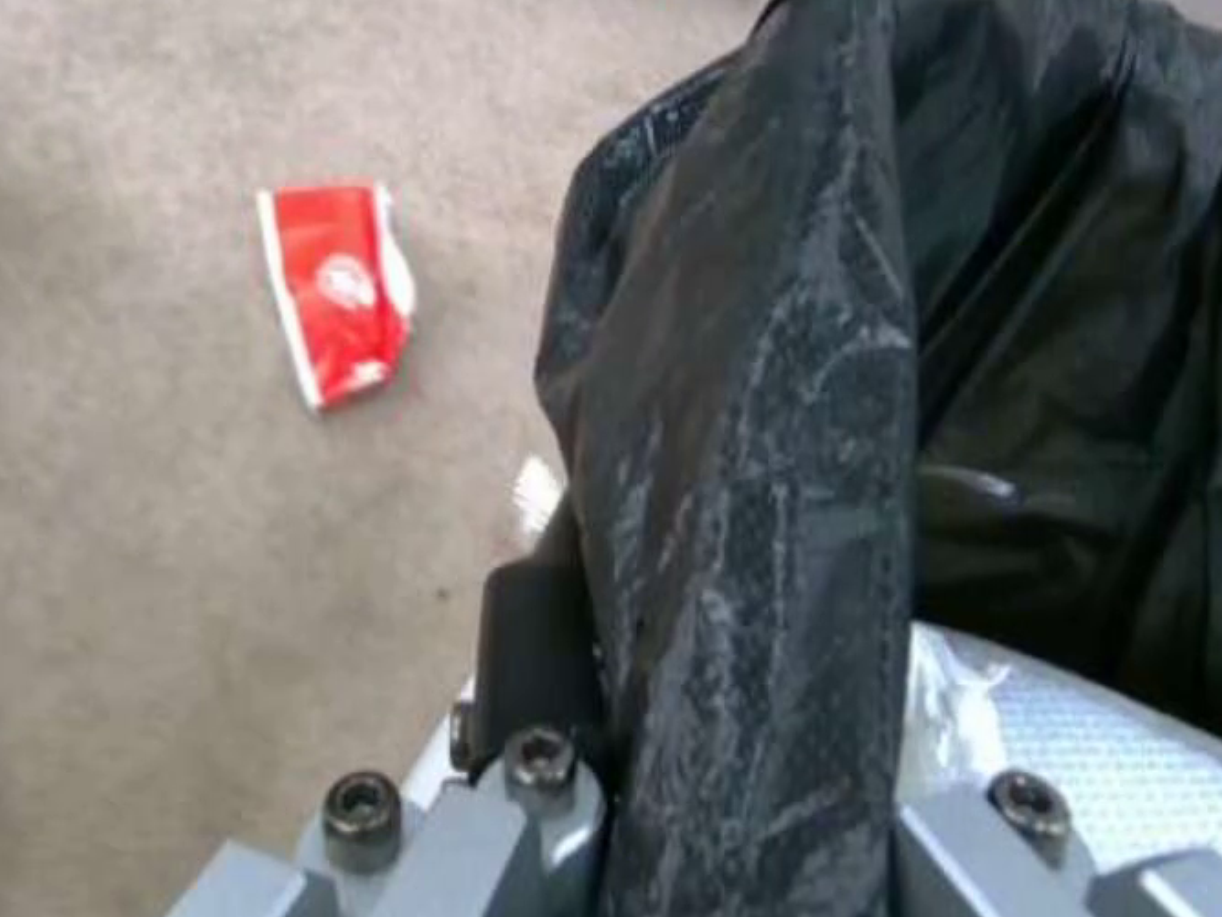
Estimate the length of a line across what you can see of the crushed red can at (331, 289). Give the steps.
Real size ≈ 10.1 cm
Edges: (276, 304), (409, 270)
Apparent size = √((409 − 276)² + (304 − 270)²) = 137 px
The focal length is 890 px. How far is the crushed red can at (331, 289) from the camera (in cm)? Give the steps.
Depth = focal length × real size ÷ apparent size = 890 × 10.1 ÷ 137 = 65.6 cm
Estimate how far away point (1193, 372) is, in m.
0.18
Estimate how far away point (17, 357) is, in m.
0.58
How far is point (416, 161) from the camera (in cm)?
82.5
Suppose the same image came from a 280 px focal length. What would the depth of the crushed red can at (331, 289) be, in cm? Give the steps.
Depth = focal length × real size ÷ apparent size = 280 × 10.1 ÷ 137 = 20.6 cm
